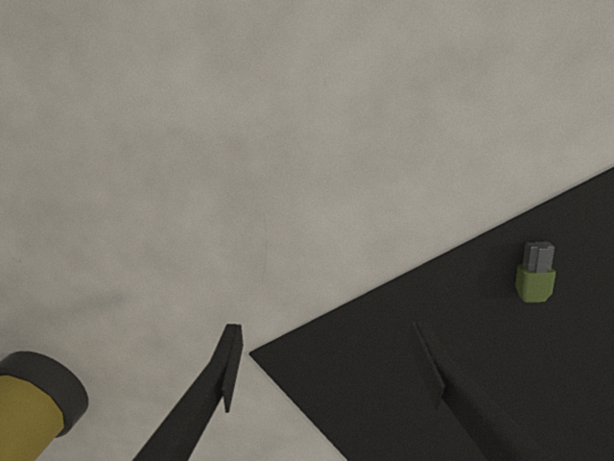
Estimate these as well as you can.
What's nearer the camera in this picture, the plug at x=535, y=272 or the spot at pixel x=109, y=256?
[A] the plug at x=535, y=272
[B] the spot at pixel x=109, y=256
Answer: A
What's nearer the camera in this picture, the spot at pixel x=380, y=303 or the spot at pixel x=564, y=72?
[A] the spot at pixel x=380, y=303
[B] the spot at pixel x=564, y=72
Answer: B
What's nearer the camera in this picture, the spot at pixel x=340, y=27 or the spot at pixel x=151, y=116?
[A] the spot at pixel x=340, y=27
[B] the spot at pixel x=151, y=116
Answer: A
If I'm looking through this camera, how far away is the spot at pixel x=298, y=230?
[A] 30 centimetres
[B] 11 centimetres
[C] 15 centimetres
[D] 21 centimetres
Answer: D
